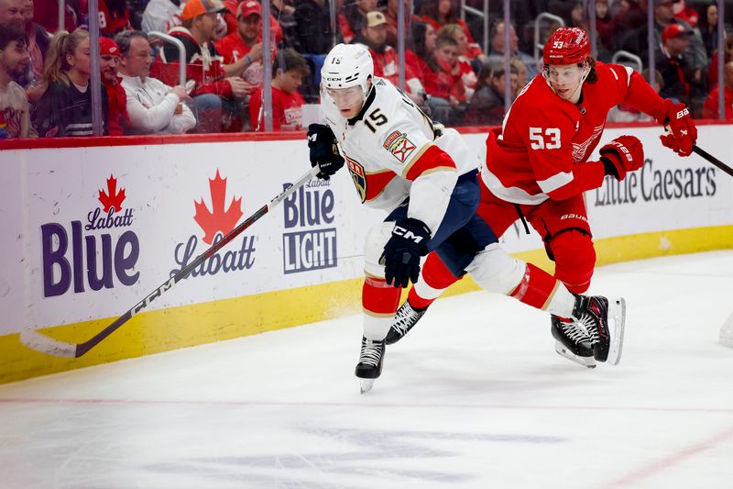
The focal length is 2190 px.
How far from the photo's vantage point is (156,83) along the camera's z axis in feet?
32.0

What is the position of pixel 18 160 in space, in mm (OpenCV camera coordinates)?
(-1297, -314, 8172)

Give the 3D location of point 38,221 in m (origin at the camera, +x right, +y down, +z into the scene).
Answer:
(-1.24, -0.09, 8.29)

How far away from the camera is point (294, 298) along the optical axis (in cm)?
1062

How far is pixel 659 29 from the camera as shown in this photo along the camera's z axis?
1622 cm

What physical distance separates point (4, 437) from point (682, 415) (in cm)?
204

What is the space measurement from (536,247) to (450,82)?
1.22 metres

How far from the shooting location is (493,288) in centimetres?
767

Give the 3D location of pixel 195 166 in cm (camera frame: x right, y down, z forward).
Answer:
(-76, -35, 971)

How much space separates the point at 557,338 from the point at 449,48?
5360 millimetres

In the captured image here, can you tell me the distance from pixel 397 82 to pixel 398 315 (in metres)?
3.61

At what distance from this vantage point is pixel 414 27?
12.7 metres

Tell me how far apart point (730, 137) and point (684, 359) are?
8.13m

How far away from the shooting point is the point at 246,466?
5770 mm

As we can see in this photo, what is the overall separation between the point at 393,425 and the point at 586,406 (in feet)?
2.32

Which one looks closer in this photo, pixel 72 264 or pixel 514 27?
pixel 72 264

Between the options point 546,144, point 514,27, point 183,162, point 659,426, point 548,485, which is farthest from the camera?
point 514,27

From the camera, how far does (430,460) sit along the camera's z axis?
19.0 ft

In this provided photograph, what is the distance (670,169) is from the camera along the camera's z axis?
15.7 metres

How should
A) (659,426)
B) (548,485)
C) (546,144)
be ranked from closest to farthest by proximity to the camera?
(548,485), (659,426), (546,144)

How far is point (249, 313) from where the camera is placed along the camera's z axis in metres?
10.1

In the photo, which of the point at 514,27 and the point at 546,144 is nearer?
the point at 546,144

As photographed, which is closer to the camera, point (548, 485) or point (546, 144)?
point (548, 485)
